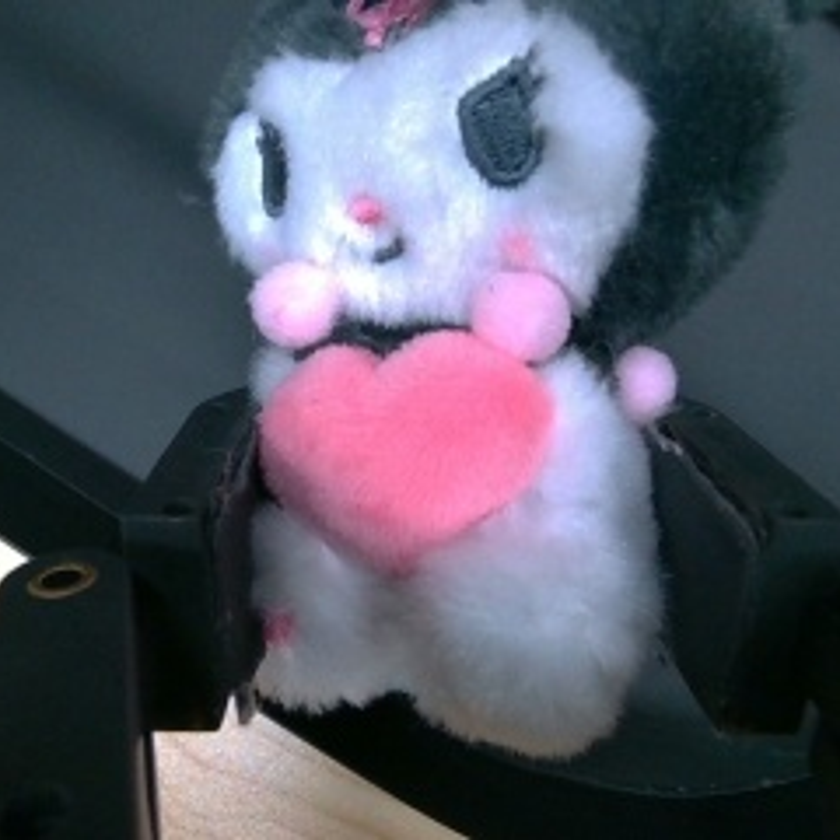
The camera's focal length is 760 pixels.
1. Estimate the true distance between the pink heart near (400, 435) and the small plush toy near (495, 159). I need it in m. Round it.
0.03
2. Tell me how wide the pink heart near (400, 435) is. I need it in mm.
28
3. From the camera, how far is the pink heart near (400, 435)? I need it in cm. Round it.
7
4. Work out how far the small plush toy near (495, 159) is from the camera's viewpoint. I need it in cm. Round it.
7
